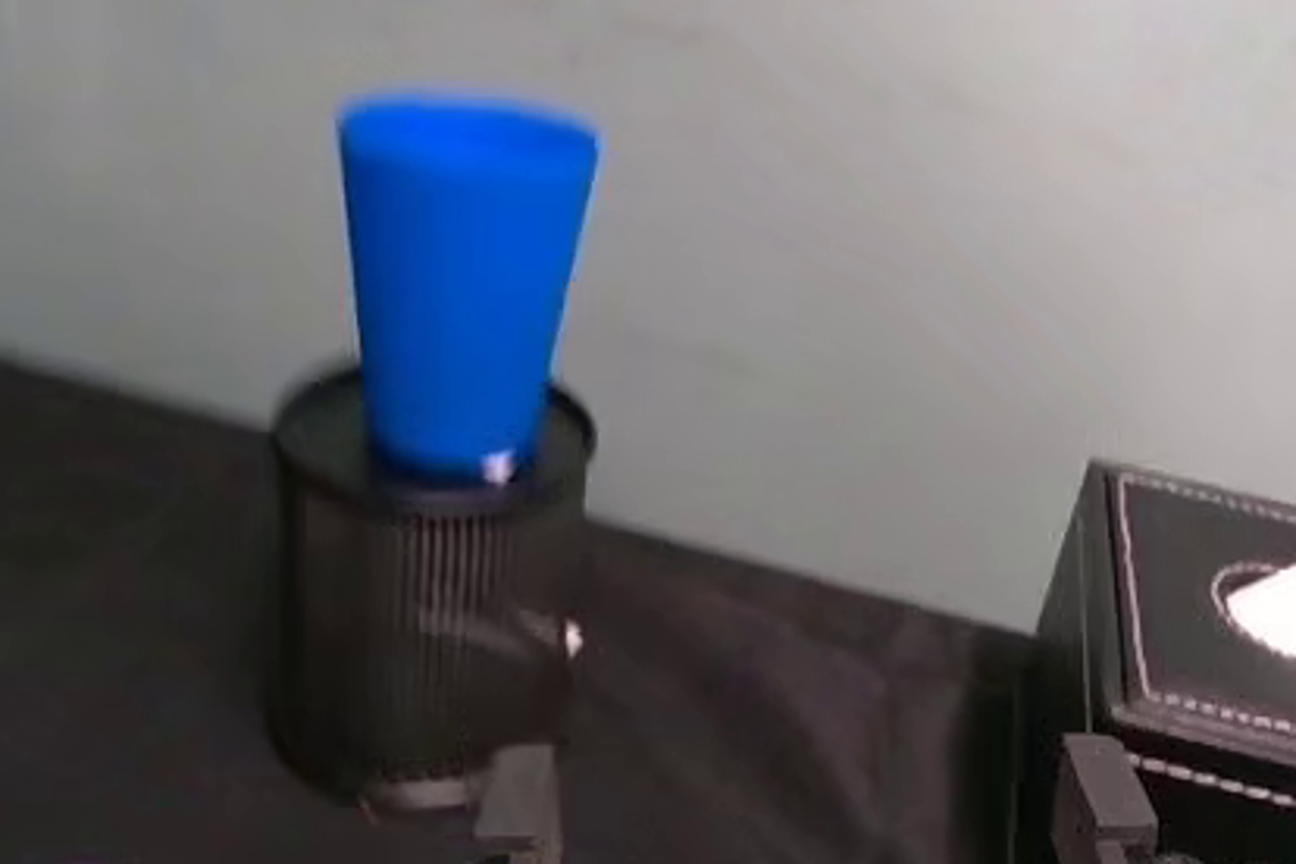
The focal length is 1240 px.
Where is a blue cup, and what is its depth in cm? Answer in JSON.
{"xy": [464, 192], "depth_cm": 27.1}
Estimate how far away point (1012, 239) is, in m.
0.656
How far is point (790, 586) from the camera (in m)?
0.456
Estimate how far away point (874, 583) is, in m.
0.762
